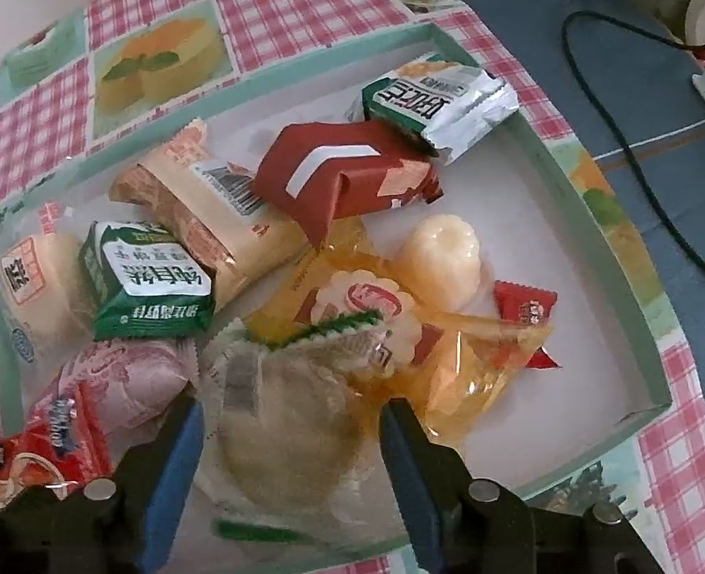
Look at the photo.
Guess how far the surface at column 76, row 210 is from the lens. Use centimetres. 22 cm.
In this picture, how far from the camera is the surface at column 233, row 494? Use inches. 5 in.
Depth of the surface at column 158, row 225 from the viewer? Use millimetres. 181 mm.
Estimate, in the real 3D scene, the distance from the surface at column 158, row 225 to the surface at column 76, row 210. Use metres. 0.09 m.
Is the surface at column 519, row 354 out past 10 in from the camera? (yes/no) No.
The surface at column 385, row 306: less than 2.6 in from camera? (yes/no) No.
